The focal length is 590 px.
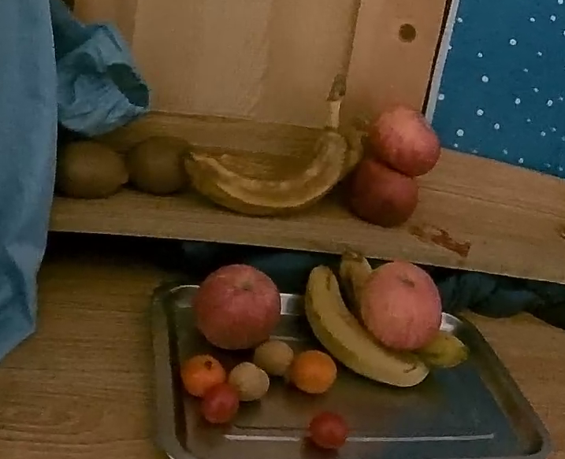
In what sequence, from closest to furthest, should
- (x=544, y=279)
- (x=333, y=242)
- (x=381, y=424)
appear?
(x=381, y=424), (x=333, y=242), (x=544, y=279)

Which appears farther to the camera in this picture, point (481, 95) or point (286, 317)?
point (481, 95)

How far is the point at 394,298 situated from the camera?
0.425 metres

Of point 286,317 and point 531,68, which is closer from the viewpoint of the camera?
point 286,317

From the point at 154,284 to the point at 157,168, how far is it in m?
0.103

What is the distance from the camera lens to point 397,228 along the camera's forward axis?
0.565 meters

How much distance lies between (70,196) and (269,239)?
175mm

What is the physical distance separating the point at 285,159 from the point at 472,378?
0.863 ft

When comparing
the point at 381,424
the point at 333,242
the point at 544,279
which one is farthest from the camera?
the point at 544,279

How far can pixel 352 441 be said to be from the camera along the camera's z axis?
0.380 metres

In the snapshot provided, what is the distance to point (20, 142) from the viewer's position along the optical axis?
1.301ft

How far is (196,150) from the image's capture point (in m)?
0.498

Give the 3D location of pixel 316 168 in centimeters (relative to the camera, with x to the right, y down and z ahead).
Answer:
(3.1, -5.5, 51.5)

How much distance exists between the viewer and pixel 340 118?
582 millimetres

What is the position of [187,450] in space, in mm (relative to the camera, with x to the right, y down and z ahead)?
(-55, 130, 323)

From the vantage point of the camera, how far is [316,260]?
515 mm

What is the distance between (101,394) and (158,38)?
1.103 ft

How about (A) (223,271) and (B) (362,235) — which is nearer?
(A) (223,271)

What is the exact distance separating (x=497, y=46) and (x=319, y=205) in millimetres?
267

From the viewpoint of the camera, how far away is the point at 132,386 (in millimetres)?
380

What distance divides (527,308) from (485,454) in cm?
26.5

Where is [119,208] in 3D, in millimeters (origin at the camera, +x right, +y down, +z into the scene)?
(-137, -20, 483)

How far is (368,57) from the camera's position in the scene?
56.4 cm
